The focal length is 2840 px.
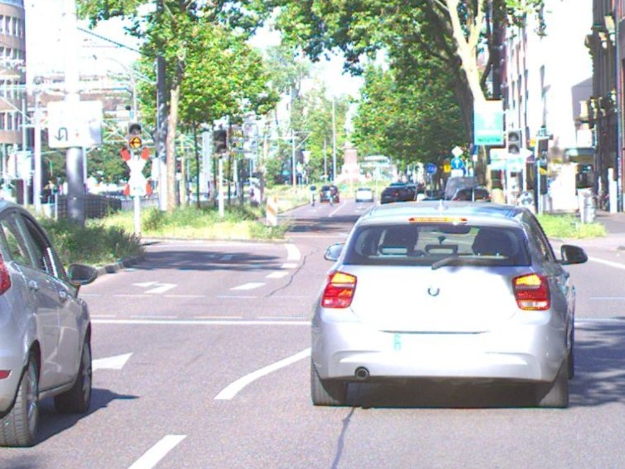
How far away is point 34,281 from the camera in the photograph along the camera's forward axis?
16.1 meters

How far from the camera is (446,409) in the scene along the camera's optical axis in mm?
19598

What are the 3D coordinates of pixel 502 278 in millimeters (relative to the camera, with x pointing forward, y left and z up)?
(18776, -1256, -290)

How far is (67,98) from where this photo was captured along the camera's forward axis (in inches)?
2315

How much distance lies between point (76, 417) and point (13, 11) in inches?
891

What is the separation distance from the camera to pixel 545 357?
18.7 meters

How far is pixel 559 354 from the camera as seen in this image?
18771 mm

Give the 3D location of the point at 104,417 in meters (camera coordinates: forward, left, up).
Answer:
(18.65, 1.36, -1.18)

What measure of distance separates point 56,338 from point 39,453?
67cm

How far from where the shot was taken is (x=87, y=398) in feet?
60.6

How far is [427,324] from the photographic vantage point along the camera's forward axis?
1877 cm

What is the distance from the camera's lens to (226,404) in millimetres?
19669

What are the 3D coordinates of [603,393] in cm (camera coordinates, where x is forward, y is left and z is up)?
(2105, -216, -117)

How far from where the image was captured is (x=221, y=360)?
2404 centimetres
